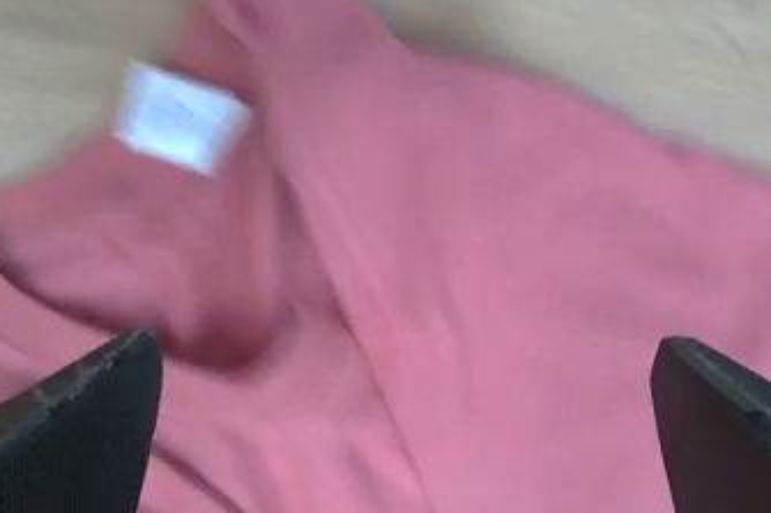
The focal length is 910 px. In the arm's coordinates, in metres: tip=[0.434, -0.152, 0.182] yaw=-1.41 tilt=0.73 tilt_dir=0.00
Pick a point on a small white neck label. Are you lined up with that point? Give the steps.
Small white neck label: pixel (182, 113)
Spot straight below the gripper: (350, 220)
Gap right in the picture ≈ -0.054 m
Gap up in the picture ≈ 0.037 m
Picture right, in the arm's axes = (cos(yaw), sin(yaw)) = (cos(-1.41), sin(-1.41)) = (0.160, -0.987)
Picture up, in the arm's axes = (-sin(yaw), cos(yaw)) = (0.987, 0.160)
Move = gap right × picture right + gap up × picture up = -0.054 × (0.160, -0.987) + 0.037 × (0.987, 0.160) = (0.028, 0.059) m
Goal = tip + move = (0.434, -0.152) + (0.028, 0.059) = (0.462, -0.093) m
Distance to move = √(0.028² + 0.059²) = 0.065 m
Lined up (within 0.02 m)? 0.065 ≥ 0.02, so no
